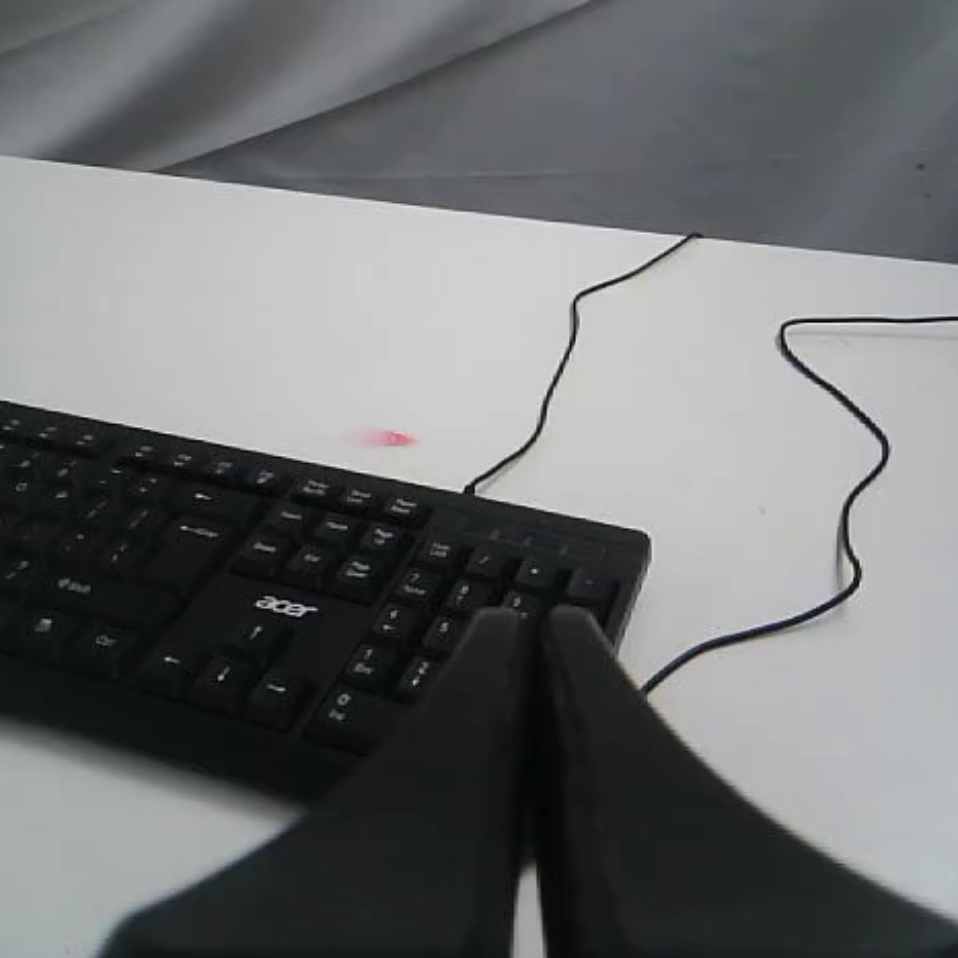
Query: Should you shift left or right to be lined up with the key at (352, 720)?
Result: Left.
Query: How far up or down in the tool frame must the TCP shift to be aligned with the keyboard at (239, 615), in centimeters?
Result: 9.6 cm down.
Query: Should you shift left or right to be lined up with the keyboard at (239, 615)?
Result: Left.
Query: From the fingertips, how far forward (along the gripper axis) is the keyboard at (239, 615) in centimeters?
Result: About 19.8 cm.
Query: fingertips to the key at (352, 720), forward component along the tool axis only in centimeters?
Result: About 15.6 cm.
